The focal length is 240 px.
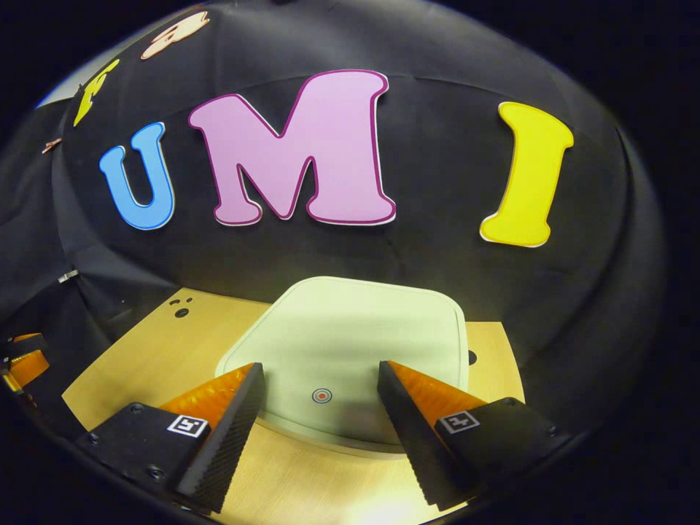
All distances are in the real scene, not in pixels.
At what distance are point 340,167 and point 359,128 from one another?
75mm

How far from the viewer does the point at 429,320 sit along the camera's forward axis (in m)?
0.212

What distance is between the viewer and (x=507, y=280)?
0.411 meters

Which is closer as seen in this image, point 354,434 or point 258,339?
point 354,434

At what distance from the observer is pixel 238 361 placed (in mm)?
163

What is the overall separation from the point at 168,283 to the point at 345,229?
2.445 ft

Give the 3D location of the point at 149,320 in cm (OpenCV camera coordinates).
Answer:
(-65.5, 21.7, 53.9)

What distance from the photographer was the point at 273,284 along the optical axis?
0.557 m

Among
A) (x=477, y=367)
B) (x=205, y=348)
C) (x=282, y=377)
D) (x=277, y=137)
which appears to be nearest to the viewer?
(x=282, y=377)

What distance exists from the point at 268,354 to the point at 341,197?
11.00 inches

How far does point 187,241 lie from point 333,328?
500 mm

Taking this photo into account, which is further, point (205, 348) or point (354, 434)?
point (205, 348)

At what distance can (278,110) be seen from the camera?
0.274m

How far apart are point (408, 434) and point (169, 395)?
0.535 meters

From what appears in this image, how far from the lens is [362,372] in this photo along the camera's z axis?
0.516 feet

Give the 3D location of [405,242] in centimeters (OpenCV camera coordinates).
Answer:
(9.6, -3.9, 39.8)

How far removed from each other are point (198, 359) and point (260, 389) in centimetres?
46.9

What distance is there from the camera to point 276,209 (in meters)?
0.388

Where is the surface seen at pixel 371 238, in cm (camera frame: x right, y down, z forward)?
(3.8, -4.8, 40.3)

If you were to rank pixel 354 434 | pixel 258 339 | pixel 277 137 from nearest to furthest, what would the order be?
pixel 354 434 < pixel 258 339 < pixel 277 137

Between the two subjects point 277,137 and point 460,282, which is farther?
point 460,282

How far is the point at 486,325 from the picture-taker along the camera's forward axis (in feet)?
1.764

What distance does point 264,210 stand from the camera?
39.4 cm
